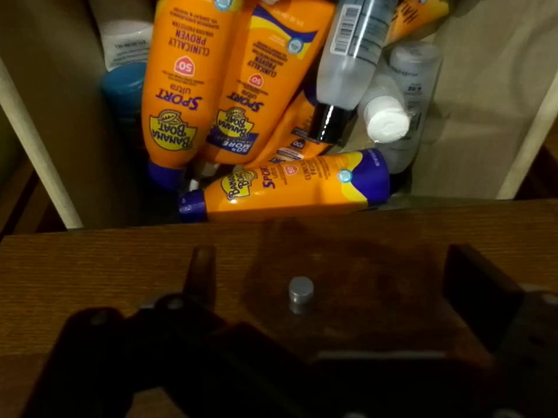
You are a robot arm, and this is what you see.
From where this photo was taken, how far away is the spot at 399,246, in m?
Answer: 0.234 metres.
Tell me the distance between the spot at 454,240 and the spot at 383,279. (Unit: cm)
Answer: Around 5.0 centimetres, point to point.
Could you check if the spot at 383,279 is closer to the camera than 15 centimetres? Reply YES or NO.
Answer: NO
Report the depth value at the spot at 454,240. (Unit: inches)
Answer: The camera is 9.4 inches from the spot at 454,240.
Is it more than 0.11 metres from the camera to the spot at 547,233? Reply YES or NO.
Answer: YES
